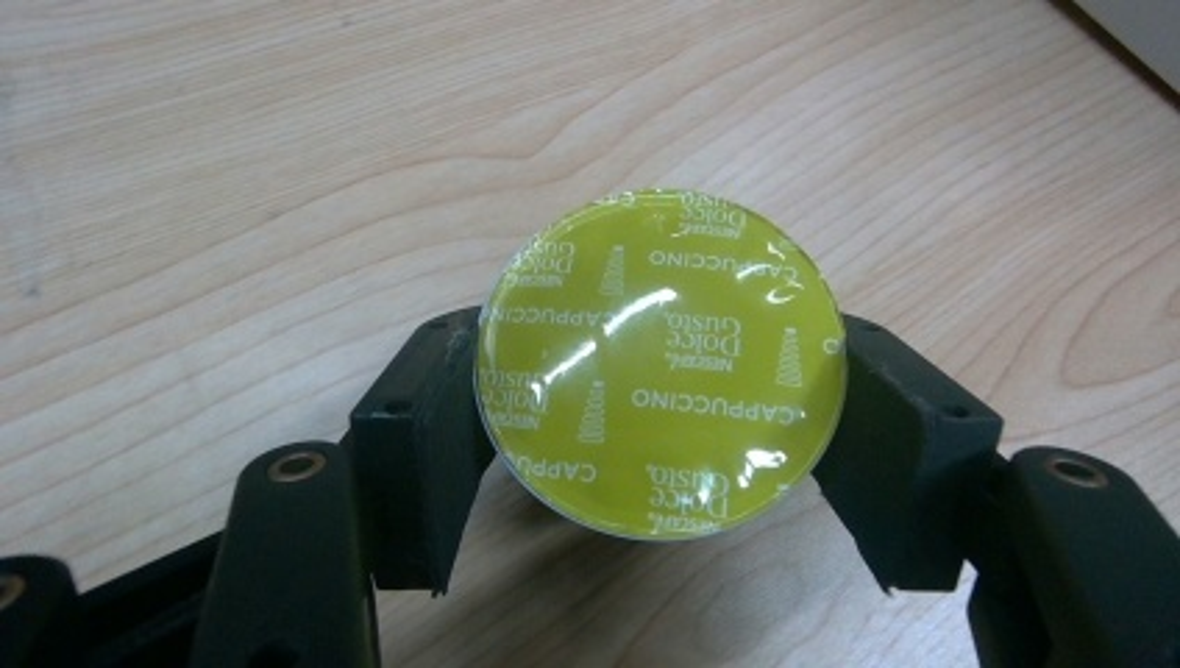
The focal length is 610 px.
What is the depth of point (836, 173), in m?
0.165
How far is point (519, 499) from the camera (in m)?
0.126
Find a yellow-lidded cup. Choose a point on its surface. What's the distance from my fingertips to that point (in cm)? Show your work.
Where the fingertips would meet: at (641, 374), depth ≈ 11.4 cm
Yellow-lidded cup: at (660, 357), depth ≈ 8.1 cm
Ahead = object depth - fingertip depth = 8.1 - 11.4 = -3.3 cm
Right of the fingertips ≈ 0.0 cm
Down from the fingertips ≈ -0.4 cm
Total distance = √(ahead² + right² + down²) = √((-3.3)² + 0.0² + (-0.4)²) = 3.3 cm
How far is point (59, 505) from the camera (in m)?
0.121
